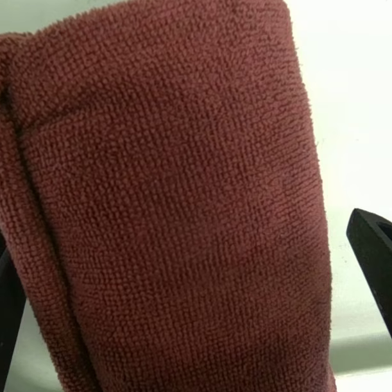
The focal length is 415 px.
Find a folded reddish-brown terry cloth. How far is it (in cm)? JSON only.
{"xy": [163, 243], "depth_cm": 8.2}
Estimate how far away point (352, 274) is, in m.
0.154
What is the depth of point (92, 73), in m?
0.075
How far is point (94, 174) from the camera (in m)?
0.079
